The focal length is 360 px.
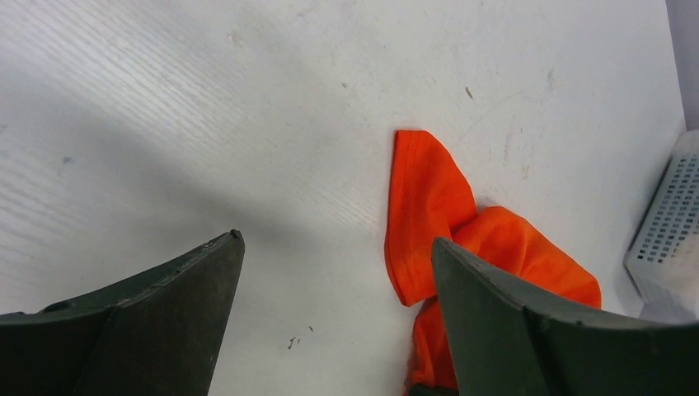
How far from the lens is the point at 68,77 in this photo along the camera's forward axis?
152 mm

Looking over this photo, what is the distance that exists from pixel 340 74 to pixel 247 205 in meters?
0.101

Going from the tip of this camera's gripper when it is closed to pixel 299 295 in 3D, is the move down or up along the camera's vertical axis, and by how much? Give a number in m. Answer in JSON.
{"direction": "down", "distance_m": 0.046}

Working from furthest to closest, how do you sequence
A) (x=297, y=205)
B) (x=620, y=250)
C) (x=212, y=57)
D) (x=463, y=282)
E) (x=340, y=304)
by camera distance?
1. (x=620, y=250)
2. (x=340, y=304)
3. (x=297, y=205)
4. (x=212, y=57)
5. (x=463, y=282)

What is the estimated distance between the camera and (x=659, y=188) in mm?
605

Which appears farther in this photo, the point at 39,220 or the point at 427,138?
the point at 427,138

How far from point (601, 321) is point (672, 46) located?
69.1cm

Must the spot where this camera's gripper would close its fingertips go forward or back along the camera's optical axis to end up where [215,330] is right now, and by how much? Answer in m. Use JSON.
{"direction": "back", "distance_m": 0.027}

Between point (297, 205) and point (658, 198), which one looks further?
point (658, 198)

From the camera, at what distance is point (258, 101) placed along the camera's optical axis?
201 millimetres

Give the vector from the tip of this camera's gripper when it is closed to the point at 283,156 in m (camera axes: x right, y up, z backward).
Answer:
(-0.033, 0.045, -0.066)

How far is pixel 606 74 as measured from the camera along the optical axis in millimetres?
430

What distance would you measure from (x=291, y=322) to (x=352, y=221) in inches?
3.16

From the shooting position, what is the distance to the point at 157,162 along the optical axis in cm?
17.8

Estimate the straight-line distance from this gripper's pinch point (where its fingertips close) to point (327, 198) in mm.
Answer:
92

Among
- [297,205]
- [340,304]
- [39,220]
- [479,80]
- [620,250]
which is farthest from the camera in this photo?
[620,250]

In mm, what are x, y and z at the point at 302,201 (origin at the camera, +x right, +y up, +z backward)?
(-29, 1, -229)

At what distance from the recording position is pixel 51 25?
0.479 feet

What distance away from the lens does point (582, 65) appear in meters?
0.394

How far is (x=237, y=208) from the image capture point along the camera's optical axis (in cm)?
20.6

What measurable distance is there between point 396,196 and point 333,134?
0.232ft

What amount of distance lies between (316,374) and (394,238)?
11.6 centimetres

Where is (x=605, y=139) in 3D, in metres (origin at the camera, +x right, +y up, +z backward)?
(0.338, 0.083, -0.463)

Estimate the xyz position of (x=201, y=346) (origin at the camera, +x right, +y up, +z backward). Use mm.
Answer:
(-46, -45, -111)

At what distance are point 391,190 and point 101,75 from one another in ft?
0.612

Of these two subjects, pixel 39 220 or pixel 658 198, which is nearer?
pixel 39 220

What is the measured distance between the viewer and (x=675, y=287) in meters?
0.531
